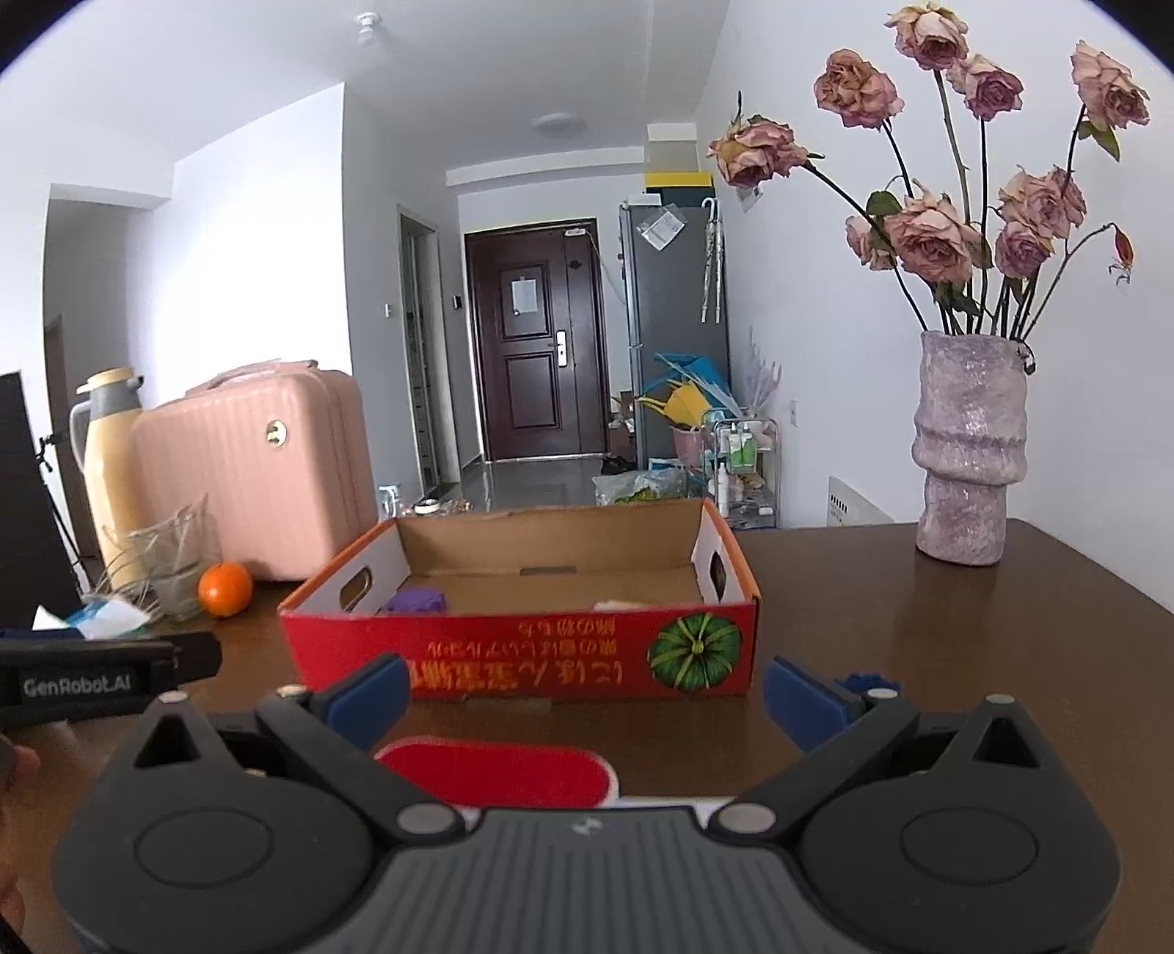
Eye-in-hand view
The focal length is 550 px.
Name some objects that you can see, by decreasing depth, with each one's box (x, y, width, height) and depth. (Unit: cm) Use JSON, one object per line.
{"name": "brown door", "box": [467, 222, 139, 237], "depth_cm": 445.9}
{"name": "gray refrigerator", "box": [620, 203, 109, 265], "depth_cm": 278.3}
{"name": "metal rolling cart", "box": [701, 410, 80, 121], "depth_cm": 188.8}
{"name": "pink suitcase", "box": [130, 361, 247, 219], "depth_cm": 49.8}
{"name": "red cardboard box", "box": [279, 500, 481, 199], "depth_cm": 47.9}
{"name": "orange fruit", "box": [197, 562, 56, 56], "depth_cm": 47.4}
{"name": "dried pink rose", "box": [846, 216, 50, 55], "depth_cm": 47.2}
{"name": "purple object", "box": [384, 587, 63, 26], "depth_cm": 47.0}
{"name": "textured ceramic vase", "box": [913, 332, 114, 234], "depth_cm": 42.8}
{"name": "dried pink rose", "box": [708, 117, 100, 72], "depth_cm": 32.1}
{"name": "dried pink rose", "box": [884, 183, 98, 102], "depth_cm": 29.3}
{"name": "red oval mat", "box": [376, 737, 242, 72], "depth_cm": 24.7}

